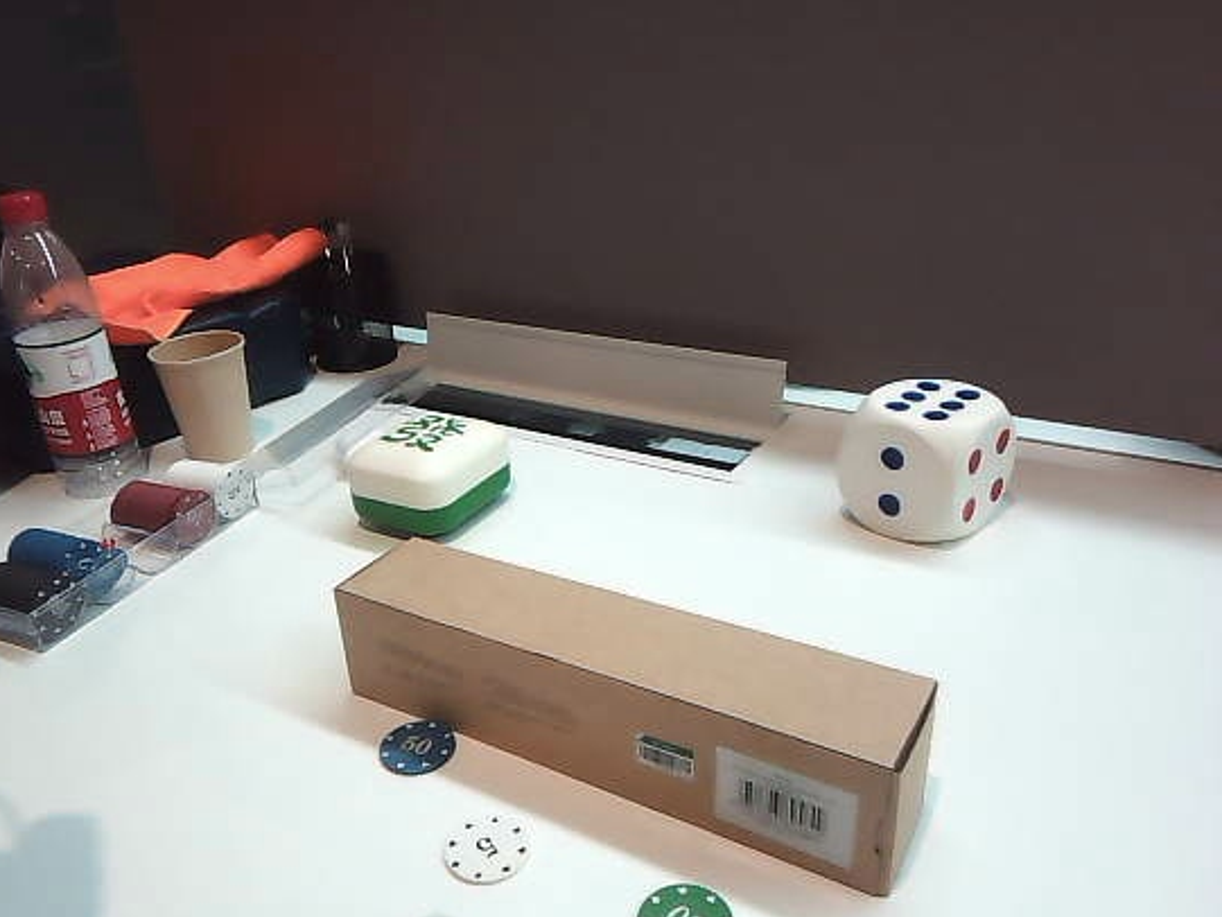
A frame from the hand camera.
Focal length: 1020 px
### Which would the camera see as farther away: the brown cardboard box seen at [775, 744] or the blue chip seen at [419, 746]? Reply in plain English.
Of the brown cardboard box seen at [775, 744] and the blue chip seen at [419, 746], the camera is farther from the blue chip.

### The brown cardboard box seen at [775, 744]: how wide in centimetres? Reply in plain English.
The brown cardboard box seen at [775, 744] has a width of 8.8 centimeters.

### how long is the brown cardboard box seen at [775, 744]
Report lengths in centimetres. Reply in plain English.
In real life, the brown cardboard box seen at [775, 744] is about 29.0 centimeters long.

